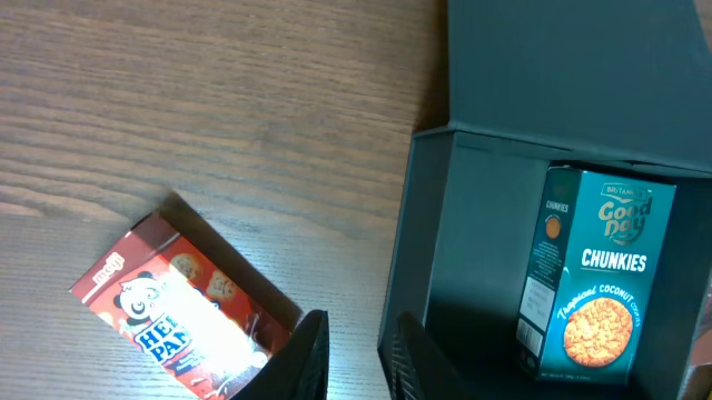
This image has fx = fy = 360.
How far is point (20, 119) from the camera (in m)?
0.25
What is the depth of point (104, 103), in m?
0.26
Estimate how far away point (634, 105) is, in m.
0.23
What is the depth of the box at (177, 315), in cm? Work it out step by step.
Real size ≈ 7.1 cm
Edges: (144, 352), (219, 270)
Apparent size = sqrt((219 - 144)^2 + (352 - 270)^2) = 111 px
Depth = focal length * real size / apparent size = 360 * 7.1 / 111 = 23.0 cm
